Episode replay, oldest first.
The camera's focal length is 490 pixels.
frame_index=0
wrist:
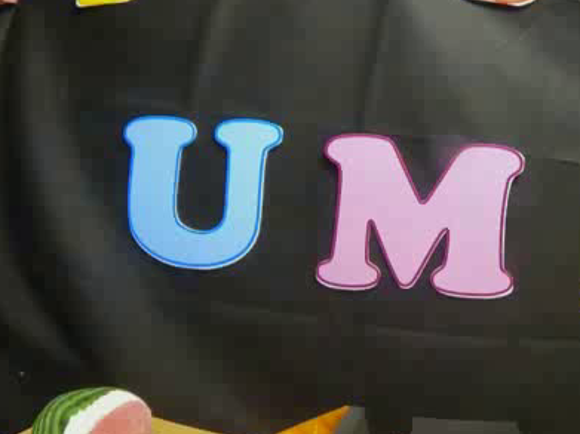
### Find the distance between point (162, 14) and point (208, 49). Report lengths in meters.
0.178 meters

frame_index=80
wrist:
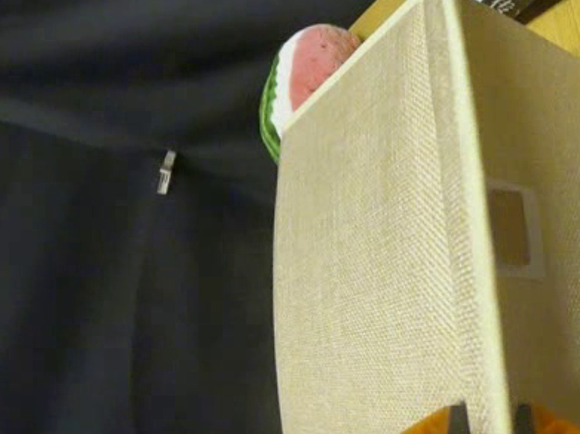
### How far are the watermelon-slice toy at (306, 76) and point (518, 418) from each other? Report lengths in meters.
0.592 meters

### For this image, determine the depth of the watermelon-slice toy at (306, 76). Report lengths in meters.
0.636 meters

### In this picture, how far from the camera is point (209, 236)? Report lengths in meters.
1.208 meters

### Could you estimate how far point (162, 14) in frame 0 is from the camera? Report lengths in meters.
0.989 meters

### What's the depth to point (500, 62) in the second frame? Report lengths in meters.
0.186 meters

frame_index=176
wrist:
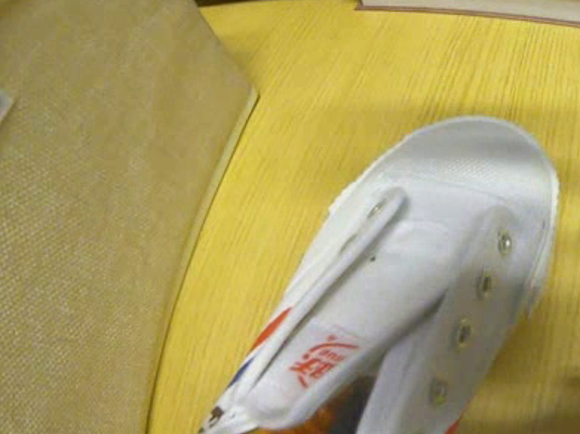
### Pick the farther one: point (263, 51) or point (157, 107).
Point (263, 51)

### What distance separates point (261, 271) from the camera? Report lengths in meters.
0.253 meters

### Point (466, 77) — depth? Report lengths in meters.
0.256 meters

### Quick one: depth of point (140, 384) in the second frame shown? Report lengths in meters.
1.045 meters

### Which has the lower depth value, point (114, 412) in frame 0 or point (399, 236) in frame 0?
Point (114, 412) in frame 0

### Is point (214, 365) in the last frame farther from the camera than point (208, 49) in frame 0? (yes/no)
No

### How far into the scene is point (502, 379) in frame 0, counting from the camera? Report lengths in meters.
0.816 meters

